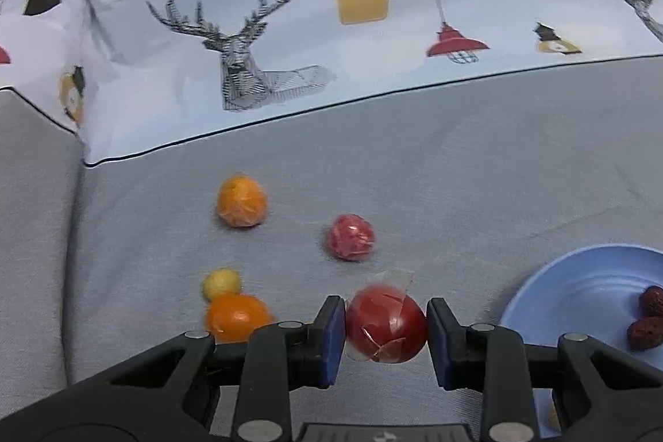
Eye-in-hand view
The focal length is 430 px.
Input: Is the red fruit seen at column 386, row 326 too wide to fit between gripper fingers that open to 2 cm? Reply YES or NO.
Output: YES.
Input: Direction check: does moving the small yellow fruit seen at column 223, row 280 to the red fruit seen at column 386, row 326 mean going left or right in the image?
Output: Right.
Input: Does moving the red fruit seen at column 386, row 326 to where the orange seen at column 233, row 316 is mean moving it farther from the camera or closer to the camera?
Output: Farther.
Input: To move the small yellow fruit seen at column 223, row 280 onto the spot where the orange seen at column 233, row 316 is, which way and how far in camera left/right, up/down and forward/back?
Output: 1.5 cm right, 1.8 cm down and 2.3 cm back.
